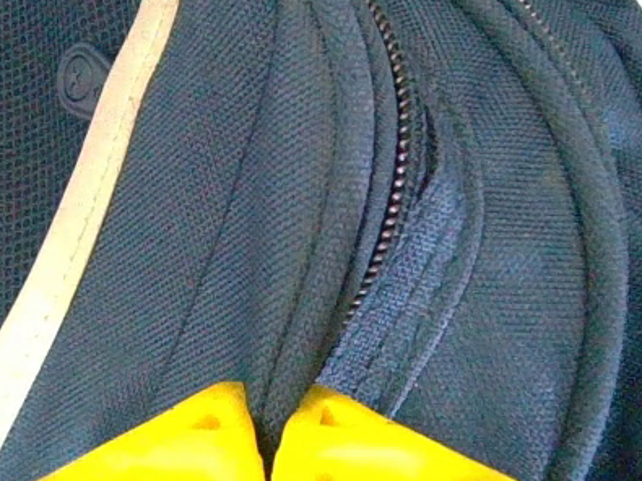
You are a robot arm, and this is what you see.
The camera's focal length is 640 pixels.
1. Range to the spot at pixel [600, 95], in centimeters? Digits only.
14.3
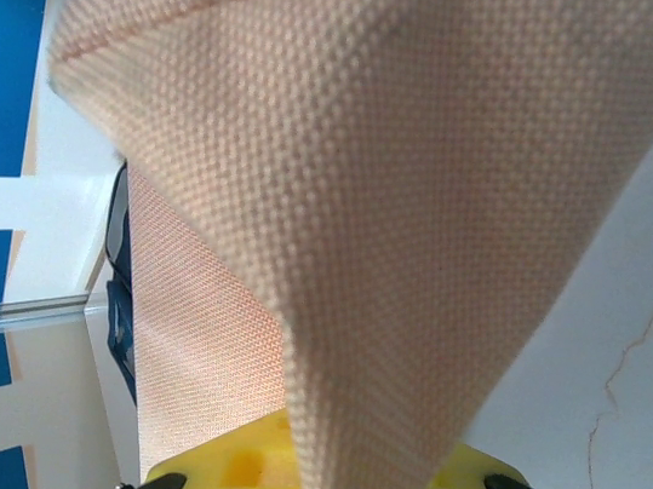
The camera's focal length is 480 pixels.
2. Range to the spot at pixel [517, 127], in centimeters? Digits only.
6.2
